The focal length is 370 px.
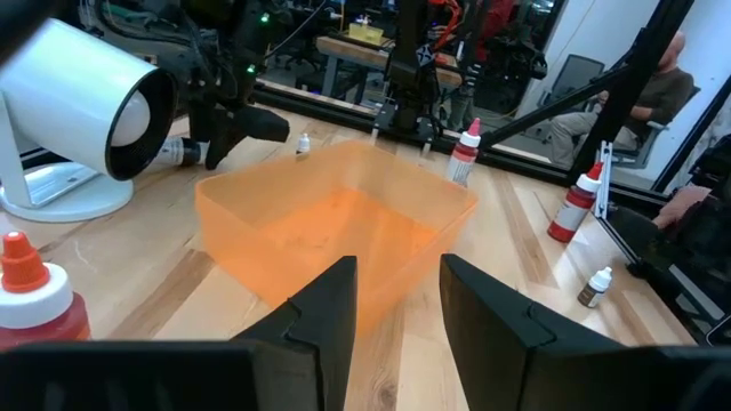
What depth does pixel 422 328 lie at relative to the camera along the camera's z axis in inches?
12.85

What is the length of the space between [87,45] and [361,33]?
231.7 centimetres

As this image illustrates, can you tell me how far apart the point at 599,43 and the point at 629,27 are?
292 mm

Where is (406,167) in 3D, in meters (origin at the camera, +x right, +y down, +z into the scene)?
(0.048, -0.053, 0.472)

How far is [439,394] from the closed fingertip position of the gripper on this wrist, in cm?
20.6

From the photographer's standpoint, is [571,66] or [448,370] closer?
[448,370]

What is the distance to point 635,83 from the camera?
2.145 feet

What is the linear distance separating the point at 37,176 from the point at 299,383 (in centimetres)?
43.8

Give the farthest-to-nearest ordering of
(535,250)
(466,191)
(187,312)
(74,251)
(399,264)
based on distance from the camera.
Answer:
(535,250) → (466,191) → (399,264) → (74,251) → (187,312)

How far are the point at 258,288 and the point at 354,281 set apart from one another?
0.759 ft

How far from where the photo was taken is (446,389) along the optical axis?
0.278m

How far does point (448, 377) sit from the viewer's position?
28.7 cm

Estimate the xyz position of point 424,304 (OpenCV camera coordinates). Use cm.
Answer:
(5.4, 9.1, 35.4)

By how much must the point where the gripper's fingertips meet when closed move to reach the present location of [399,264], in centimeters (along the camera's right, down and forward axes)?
(2.3, 4.0, 29.0)

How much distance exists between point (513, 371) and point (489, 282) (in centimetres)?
2.4

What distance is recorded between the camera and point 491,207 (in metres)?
0.586

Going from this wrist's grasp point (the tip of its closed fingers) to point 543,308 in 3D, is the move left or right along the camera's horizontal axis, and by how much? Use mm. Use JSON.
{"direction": "right", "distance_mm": 24}

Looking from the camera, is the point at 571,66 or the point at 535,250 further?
the point at 571,66

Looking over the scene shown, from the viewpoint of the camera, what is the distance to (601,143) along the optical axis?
0.708m

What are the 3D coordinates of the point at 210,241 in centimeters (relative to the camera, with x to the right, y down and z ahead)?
(-13.9, 2.8, 32.6)

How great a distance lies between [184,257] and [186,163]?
0.182 meters

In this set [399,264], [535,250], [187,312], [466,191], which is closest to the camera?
[187,312]

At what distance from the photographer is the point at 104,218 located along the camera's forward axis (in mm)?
350

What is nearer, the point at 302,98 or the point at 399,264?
the point at 399,264

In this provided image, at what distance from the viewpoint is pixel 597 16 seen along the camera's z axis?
3.769 meters

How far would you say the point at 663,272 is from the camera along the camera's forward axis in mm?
495

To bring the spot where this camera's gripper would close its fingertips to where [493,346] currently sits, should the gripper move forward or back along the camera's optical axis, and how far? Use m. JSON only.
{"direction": "back", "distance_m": 0.040}
